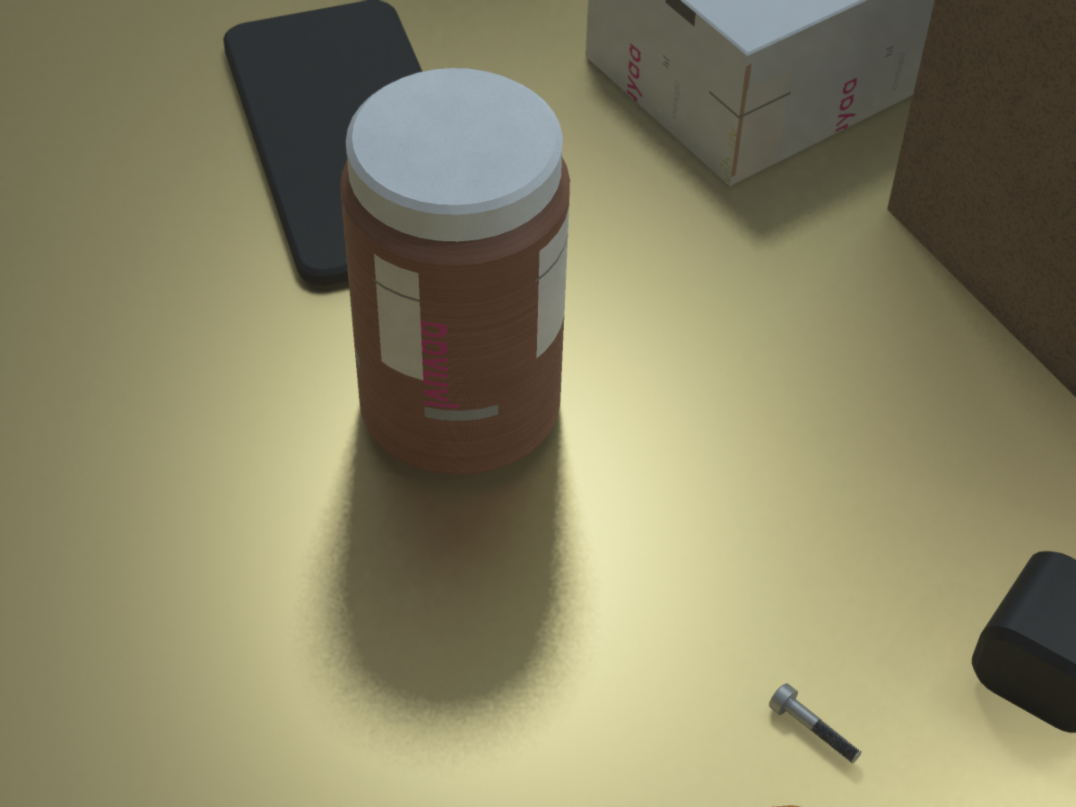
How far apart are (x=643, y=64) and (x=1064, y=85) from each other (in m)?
0.195

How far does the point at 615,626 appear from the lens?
0.591m

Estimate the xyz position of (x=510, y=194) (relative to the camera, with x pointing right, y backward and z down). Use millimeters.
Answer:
(-8, -535, -62)

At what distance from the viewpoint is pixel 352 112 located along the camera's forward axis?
29.06 inches

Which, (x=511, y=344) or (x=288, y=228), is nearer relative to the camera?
(x=511, y=344)

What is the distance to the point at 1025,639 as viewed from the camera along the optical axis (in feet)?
1.808

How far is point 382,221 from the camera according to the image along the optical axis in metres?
0.545

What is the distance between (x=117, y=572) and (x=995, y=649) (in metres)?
0.284

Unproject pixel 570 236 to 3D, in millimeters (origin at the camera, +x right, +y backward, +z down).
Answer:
(13, -706, -65)

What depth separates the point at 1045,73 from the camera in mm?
604

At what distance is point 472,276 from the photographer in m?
0.549

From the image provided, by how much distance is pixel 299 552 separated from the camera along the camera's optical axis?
0.608 meters

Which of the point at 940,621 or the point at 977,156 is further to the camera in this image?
the point at 977,156

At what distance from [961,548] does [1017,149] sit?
0.141 m

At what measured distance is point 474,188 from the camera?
53.6 centimetres

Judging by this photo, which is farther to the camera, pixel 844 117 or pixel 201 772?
pixel 844 117

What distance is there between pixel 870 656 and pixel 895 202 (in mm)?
207
